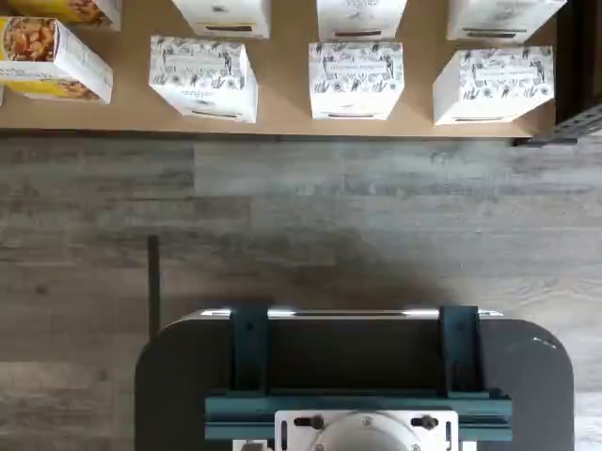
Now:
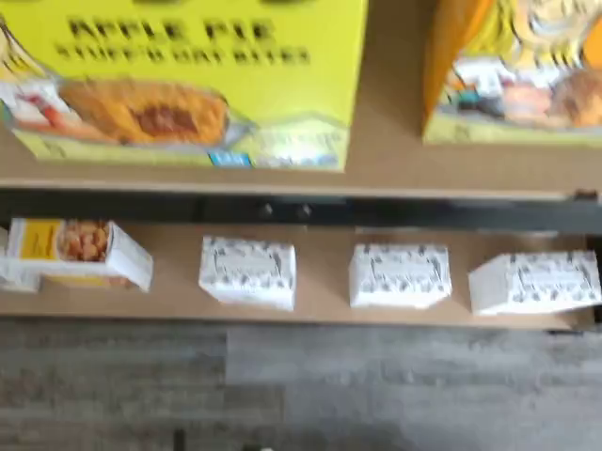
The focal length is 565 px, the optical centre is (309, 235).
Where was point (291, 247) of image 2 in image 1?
[241, 46]
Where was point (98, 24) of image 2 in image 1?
out of view
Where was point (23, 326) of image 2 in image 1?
out of view
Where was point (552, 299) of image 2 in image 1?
[504, 95]
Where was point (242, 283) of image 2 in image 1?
[192, 83]
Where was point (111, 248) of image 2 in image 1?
[58, 47]
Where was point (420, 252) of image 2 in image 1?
[374, 48]
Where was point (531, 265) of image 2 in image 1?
[486, 60]
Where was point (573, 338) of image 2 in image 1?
[535, 150]
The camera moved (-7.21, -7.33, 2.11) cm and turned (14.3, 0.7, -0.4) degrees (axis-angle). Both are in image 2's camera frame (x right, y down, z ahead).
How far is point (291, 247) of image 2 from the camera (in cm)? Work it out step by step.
In image 1: (241, 46)
Lens distortion: small
Without the rotation = (241, 46) rotated by (-14.3, -0.7, 0.4) degrees = (238, 193)
Parallax in y = 193 − 247 = -54 px
Pixels from centre = 193 − 235 = -42 px
Depth = (focal length × move down − pixels from centre × move ahead) / parallax = (565 × (-7.33) − (-42) × 2.11) / (-54) = (-4141.45 − (-88.62)) / (-54) = -4052.83 / (-54) = 75.1 cm
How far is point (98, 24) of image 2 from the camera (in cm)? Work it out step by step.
In image 1: out of view, so can't triangulate
Estimated depth ≈ 18.2 cm
